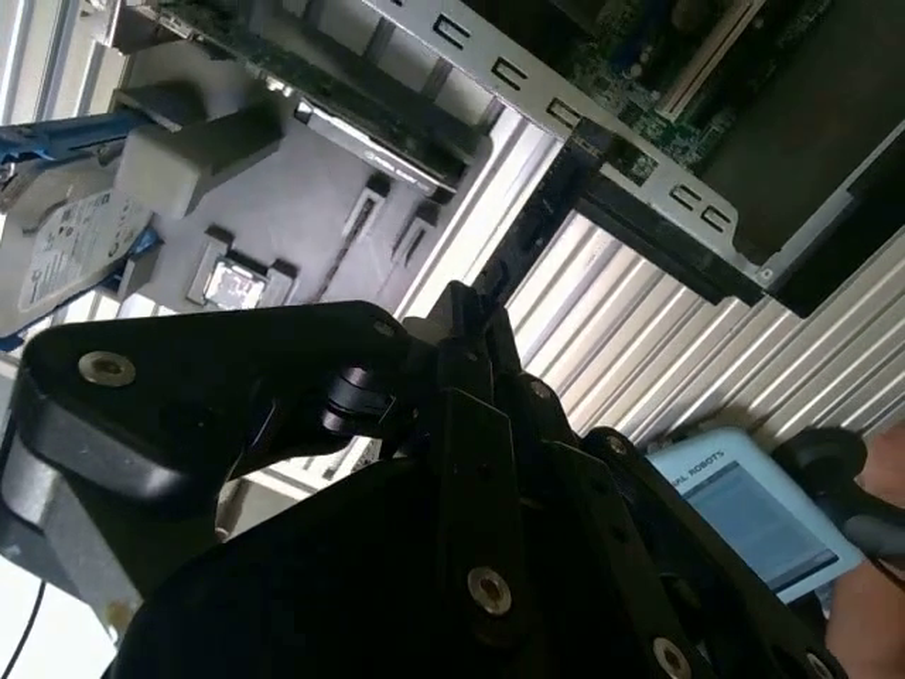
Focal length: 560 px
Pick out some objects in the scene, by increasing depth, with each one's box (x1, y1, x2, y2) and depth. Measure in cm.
blue drive bracket: [0, 109, 150, 166], 23.7 cm
green circuit board: [560, 0, 833, 170], 31.9 cm
light blue handheld device: [649, 429, 863, 603], 45.2 cm

